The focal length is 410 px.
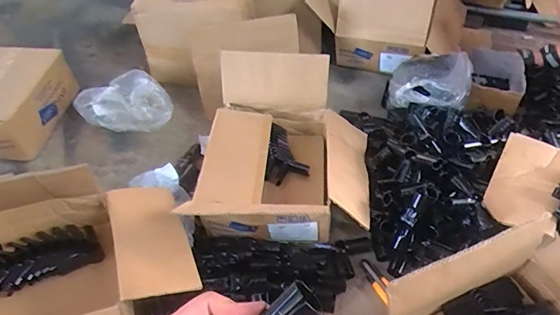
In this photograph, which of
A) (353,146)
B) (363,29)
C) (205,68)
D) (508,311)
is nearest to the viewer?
(508,311)

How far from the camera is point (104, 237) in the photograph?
0.935 m

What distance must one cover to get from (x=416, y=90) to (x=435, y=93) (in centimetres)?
7.1

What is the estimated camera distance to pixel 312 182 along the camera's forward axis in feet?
3.180

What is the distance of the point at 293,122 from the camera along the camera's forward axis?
1.100 metres

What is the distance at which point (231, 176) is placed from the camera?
871 mm

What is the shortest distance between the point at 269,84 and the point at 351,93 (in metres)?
0.386

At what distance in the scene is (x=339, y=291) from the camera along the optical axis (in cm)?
83.2

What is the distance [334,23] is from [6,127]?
1.053m

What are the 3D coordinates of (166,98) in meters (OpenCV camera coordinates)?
(-0.318, -0.166, 1.157)

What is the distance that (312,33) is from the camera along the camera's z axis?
133.8 centimetres

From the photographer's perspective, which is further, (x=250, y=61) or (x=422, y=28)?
(x=422, y=28)

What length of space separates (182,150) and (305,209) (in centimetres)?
49.7

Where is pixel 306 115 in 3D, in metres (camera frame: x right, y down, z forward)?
(0.070, -0.111, 1.076)

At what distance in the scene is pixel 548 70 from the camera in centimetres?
130.2

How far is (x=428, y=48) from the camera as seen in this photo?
124.5 centimetres

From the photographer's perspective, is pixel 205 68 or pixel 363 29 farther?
pixel 363 29

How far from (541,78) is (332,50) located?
662 millimetres

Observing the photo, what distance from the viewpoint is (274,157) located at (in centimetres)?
99.4

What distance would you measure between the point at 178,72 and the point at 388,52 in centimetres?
69.9

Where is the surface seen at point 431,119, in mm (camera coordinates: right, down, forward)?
(381, -97, 1039)

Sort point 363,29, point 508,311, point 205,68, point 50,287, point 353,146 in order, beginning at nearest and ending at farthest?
point 508,311
point 50,287
point 353,146
point 205,68
point 363,29

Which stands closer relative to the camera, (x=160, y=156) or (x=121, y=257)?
(x=121, y=257)
